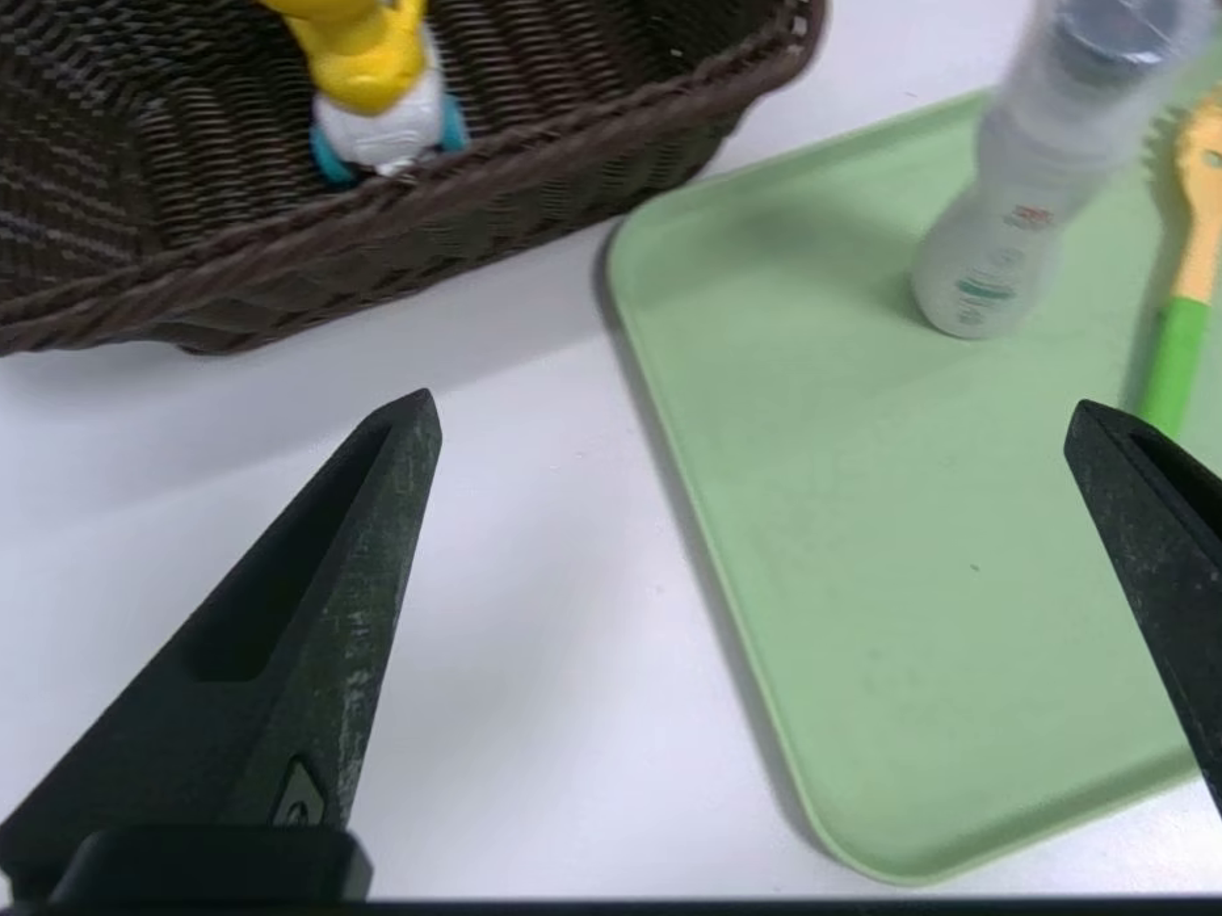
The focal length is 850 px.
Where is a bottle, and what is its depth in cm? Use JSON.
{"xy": [1121, 21], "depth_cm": 19.0}
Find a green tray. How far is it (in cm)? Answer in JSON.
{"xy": [964, 694], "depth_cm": 28.9}
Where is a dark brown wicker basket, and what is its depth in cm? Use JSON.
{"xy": [112, 211], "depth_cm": 33.4}
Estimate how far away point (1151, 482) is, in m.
0.100
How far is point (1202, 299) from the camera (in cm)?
31.6
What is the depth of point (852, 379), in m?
0.328
